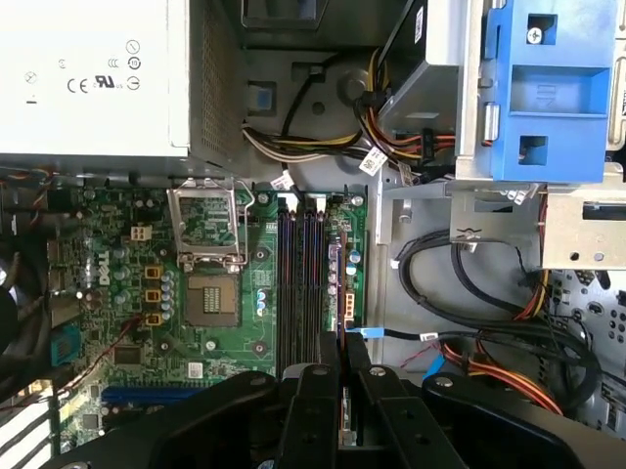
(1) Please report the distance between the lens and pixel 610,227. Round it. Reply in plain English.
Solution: The depth of pixel 610,227 is 15 cm.
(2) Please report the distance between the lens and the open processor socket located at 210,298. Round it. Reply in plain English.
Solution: The depth of the open processor socket located at 210,298 is 30 cm.
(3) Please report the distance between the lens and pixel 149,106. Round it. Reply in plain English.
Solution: The depth of pixel 149,106 is 15 cm.
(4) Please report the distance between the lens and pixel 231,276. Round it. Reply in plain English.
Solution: The depth of pixel 231,276 is 30 cm.
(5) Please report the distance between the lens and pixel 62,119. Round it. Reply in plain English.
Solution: The depth of pixel 62,119 is 15 cm.
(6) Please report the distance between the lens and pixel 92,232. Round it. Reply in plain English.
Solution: The depth of pixel 92,232 is 29 cm.
